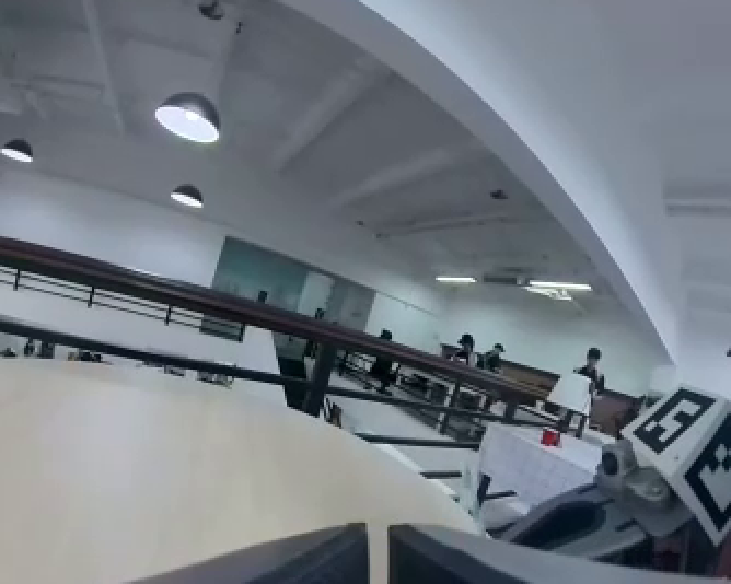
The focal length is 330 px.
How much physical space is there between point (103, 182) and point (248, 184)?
8.292ft

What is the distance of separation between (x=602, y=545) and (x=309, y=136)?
5.402 meters

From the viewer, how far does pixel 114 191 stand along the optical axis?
5.041 metres

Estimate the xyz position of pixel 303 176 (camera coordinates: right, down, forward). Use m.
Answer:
(-1.148, -2.179, 6.174)

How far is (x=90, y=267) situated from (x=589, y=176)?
102.36 inches

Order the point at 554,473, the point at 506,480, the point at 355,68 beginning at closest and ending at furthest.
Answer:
the point at 554,473 → the point at 506,480 → the point at 355,68

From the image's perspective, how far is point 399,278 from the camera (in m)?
6.516

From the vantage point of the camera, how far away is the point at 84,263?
30.67 inches

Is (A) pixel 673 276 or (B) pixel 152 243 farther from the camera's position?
(B) pixel 152 243

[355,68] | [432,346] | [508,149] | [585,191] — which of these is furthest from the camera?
[432,346]

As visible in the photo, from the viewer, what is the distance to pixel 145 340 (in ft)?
17.289

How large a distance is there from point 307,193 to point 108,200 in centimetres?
364.6

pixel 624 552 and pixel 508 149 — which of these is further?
pixel 508 149

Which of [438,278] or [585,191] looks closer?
[585,191]

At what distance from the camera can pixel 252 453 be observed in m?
0.500

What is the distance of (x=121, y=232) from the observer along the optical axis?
202.20 inches

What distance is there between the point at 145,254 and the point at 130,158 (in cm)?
167.1

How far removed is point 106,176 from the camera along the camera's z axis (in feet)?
15.835

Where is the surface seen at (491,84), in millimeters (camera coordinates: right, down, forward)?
(554, -975, 1400)

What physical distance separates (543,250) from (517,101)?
4.550 metres

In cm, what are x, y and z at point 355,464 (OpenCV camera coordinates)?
(-2.1, 32.8, 57.0)

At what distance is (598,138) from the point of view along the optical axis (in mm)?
2047

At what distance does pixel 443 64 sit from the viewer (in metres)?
1.246
